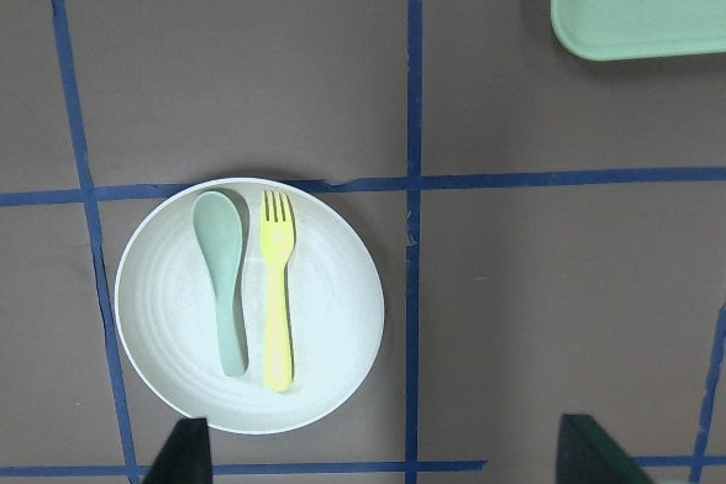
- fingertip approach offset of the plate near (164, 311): 0.285m
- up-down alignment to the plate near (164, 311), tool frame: Down by 0.038m
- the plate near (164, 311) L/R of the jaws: Left
